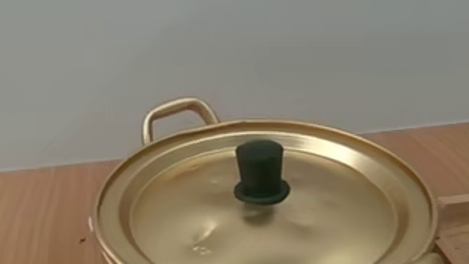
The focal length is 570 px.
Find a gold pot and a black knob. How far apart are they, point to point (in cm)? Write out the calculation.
Gold pot: at (274, 234), depth: about 26.1 cm
Black knob: at (261, 185), depth: about 27.7 cm
Gap in the image plane: about 2.2 cm
Depth gap = 27.7 - 26.1 = 1.6 cm
Straight-line distance = sqrt(gap in the image plane^2 + depth gap^2) = sqrt(2.2^2 + 1.6^2) = 2.7 cm
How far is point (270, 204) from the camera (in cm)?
27.6
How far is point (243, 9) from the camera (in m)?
0.444
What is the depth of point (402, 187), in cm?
29.1
